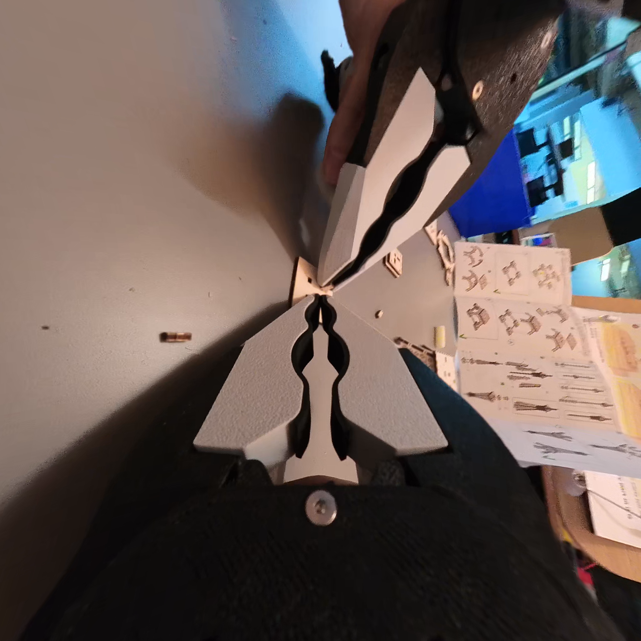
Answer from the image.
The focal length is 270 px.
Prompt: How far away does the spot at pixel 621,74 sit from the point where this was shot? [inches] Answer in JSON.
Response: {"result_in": 171}

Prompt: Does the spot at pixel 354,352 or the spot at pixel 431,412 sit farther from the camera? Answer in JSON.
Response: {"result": "spot at pixel 354,352"}

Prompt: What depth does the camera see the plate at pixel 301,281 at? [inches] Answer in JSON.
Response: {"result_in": 6}

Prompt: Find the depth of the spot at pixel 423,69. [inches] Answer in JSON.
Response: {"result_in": 4}

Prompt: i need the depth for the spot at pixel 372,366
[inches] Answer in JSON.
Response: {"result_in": 3}

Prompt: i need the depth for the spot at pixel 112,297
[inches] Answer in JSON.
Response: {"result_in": 3}

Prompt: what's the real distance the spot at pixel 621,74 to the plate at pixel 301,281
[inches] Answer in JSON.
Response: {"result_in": 297}

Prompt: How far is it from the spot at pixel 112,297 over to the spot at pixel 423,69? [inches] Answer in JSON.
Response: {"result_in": 6}

